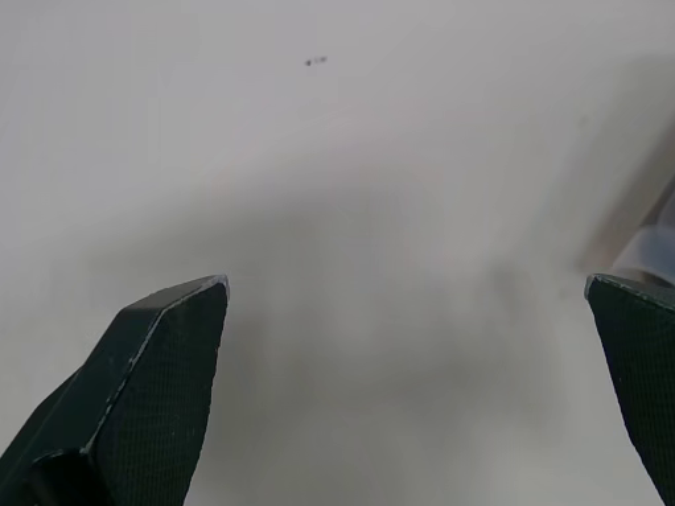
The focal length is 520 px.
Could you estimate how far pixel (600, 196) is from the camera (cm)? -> 16.7 cm.
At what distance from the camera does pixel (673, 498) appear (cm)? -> 7.3 cm.
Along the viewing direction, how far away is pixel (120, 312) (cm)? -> 7.6 cm.
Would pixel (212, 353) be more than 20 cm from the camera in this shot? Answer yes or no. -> No.
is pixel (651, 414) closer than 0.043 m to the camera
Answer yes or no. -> No.
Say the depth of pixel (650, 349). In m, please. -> 0.078 m.
